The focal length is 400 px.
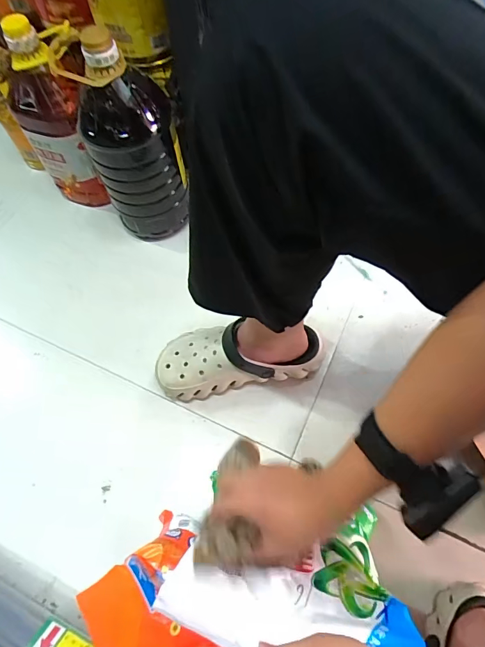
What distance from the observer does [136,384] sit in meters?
0.687

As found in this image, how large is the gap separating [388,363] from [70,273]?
63.2 cm

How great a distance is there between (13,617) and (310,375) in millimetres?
493

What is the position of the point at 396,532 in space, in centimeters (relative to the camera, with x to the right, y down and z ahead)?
(22.0, 29.8, 57.1)

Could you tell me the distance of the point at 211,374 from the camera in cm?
62.5

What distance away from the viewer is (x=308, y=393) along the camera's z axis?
2.188ft

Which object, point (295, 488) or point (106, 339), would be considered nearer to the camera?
point (295, 488)

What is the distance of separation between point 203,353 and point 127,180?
1.058ft

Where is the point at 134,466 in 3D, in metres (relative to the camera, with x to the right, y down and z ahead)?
(-0.171, 0.225, 0.630)

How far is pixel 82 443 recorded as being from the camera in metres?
0.646

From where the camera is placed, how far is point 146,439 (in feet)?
2.117

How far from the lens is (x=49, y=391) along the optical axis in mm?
678

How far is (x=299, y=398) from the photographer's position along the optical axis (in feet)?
2.174

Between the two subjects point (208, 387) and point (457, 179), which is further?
point (208, 387)

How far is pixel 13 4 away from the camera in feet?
2.573

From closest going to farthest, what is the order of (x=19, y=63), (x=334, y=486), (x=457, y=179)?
(x=457, y=179)
(x=334, y=486)
(x=19, y=63)

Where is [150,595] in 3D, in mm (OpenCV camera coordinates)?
(-95, 279, 410)

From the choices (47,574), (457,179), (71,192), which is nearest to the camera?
(457,179)

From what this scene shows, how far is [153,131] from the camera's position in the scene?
25.43 inches

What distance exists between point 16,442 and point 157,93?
617 millimetres

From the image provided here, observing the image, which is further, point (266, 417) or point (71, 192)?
point (71, 192)

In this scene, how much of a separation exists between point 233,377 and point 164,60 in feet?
1.896

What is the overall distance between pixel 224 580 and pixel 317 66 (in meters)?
0.471
